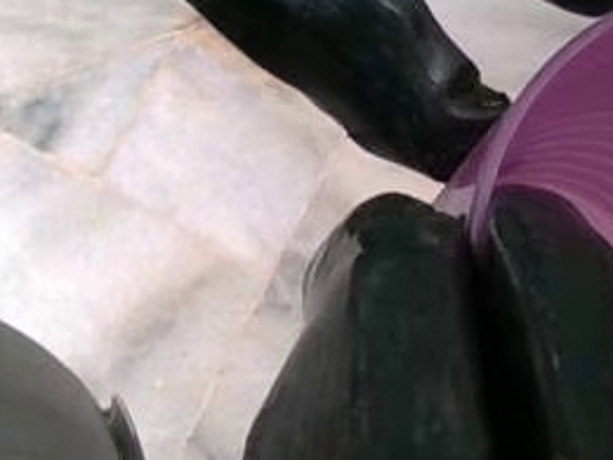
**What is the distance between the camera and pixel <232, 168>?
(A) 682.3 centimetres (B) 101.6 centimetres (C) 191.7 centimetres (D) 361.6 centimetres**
B

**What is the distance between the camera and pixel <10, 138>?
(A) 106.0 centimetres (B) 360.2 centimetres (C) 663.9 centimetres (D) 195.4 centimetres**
A

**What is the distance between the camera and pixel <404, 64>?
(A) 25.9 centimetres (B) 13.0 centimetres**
B

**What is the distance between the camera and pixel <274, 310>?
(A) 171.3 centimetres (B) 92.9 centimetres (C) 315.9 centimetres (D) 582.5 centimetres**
B

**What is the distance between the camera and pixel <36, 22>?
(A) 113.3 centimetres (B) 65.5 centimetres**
A

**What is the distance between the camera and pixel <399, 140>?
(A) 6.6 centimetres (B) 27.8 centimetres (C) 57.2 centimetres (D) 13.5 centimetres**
D

